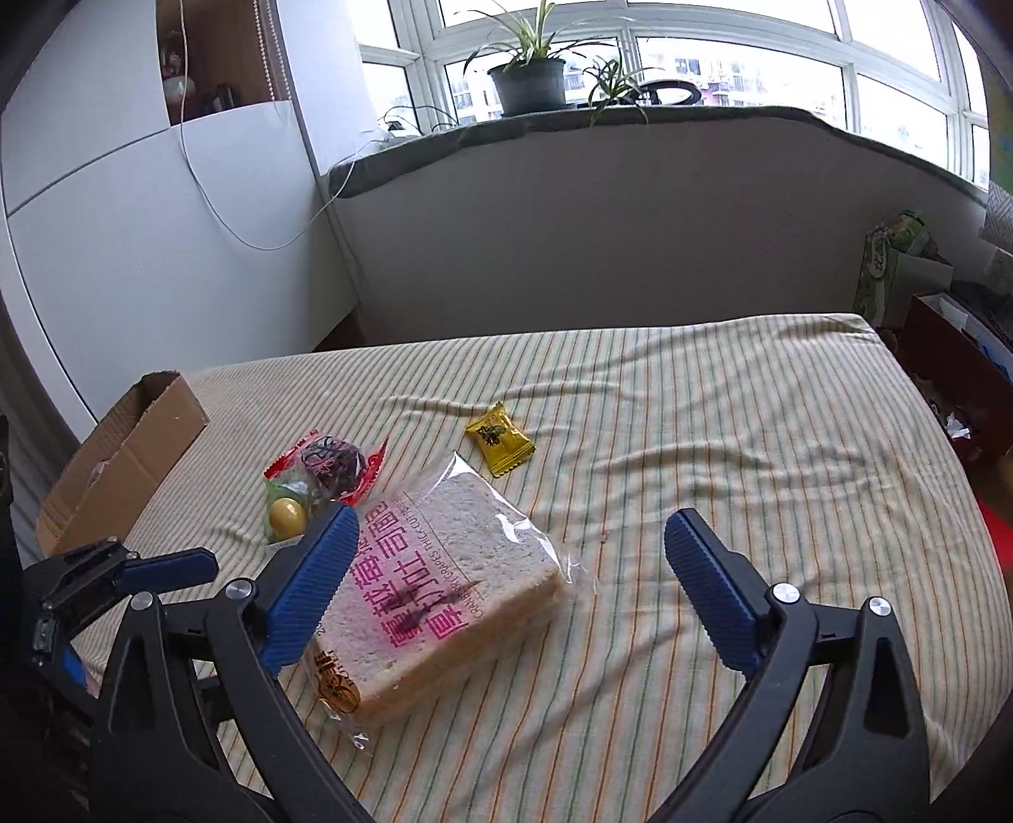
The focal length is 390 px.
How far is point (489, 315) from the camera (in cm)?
77.2
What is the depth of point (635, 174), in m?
0.533
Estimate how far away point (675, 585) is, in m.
0.142
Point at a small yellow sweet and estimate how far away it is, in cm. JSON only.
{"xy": [286, 518], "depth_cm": 19.4}
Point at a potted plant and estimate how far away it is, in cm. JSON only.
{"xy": [529, 84], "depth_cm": 52.8}
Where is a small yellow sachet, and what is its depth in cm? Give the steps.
Location: (504, 447)
Endpoints: (483, 452), (516, 427)
Size in pixels = sqrt((516 - 483)^2 + (452 - 427)^2) = 41 px
Actual size ≈ 2.4 cm
Depth = focal length * actual size / size in pixels = 390 * 2.4 / 41 = 22.8 cm
